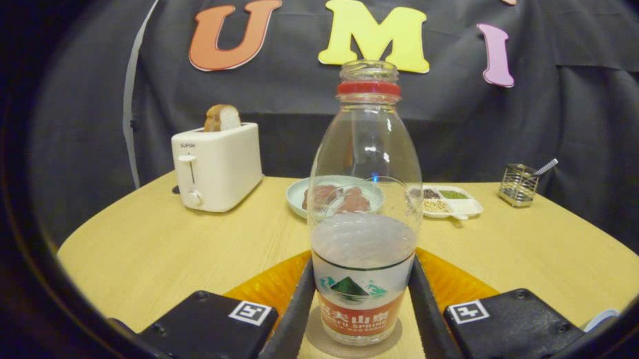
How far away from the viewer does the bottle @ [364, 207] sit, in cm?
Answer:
9.7 cm
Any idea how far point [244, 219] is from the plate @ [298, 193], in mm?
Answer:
138 mm
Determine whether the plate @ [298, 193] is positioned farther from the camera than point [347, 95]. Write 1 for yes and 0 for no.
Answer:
1
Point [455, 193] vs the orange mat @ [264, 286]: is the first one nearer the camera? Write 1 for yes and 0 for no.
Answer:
0
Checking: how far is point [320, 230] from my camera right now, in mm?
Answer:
108 mm
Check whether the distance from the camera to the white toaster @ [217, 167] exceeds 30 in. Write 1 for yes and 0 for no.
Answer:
0
